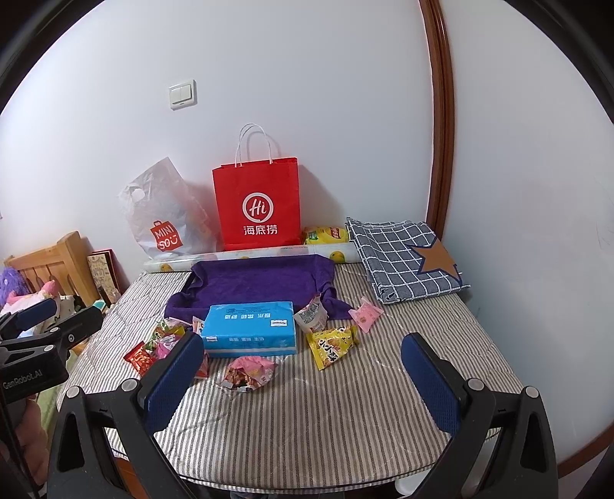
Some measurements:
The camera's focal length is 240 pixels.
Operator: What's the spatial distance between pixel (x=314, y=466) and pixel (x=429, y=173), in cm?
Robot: 83
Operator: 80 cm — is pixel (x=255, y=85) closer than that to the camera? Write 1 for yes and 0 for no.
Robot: 1
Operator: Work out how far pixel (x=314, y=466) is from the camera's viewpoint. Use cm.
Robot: 22
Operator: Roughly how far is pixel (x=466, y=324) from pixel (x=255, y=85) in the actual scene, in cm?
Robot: 81
